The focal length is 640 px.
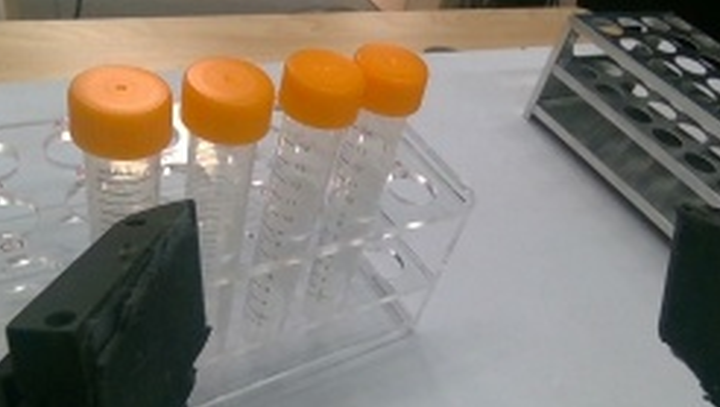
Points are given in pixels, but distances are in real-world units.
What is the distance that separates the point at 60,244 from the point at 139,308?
10.7cm

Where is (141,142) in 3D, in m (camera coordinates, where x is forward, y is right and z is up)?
(0.133, -0.045, 0.013)

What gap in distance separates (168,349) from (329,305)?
0.144 metres

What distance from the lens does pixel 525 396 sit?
0.818ft

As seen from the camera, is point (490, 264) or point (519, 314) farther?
point (490, 264)

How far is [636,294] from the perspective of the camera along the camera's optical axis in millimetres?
313

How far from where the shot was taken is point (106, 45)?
0.409 metres

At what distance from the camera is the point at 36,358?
63 mm

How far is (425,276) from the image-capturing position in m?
0.240

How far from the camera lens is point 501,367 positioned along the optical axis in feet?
0.849

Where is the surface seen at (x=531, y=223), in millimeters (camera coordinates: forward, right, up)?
(337, 91, -11)

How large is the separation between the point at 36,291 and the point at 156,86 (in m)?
0.060

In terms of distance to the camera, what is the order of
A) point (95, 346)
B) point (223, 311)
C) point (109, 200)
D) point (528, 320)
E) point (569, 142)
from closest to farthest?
point (95, 346)
point (109, 200)
point (223, 311)
point (528, 320)
point (569, 142)

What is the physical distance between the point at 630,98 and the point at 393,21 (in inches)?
8.91

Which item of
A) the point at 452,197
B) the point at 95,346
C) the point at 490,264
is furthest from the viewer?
the point at 490,264

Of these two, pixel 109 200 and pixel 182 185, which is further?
pixel 182 185

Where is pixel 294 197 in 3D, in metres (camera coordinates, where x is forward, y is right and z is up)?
(0.177, -0.018, 0.001)

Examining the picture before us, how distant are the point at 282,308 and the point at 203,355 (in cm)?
2.9

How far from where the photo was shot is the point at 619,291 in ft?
1.025

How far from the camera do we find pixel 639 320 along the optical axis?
0.984 ft

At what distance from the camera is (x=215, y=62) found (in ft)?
0.493

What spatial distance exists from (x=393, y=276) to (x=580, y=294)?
11.4cm

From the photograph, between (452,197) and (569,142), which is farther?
(569,142)
